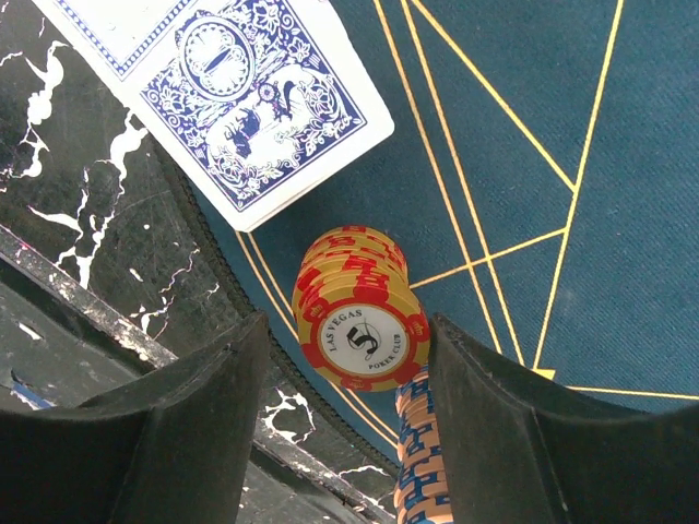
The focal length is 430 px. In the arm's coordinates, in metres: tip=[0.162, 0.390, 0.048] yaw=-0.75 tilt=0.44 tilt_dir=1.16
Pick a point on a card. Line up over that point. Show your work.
Card: pixel (256, 92)
Spot straight below the gripper: (345, 323)
Gap right in the image ≈ -0.027 m
Gap up in the image ≈ 0.075 m
Image right, in the arm's axes = (cos(yaw), sin(yaw)) = (cos(-0.75), sin(-0.75)) = (0.732, -0.682)
Image up, in the arm's axes = (-sin(yaw), cos(yaw)) = (0.682, 0.732)
Move = gap right × image right + gap up × image up = -0.027 × (0.732, -0.682) + 0.075 × (0.682, 0.732) = (0.031, 0.073) m
Goal = tip + move = (0.162, 0.390) + (0.031, 0.073) = (0.193, 0.463) m
Length of the move = √(0.031² + 0.073²) = 0.079 m
Lined up already (within 0.02 m)? 0.079 ≥ 0.02, so no
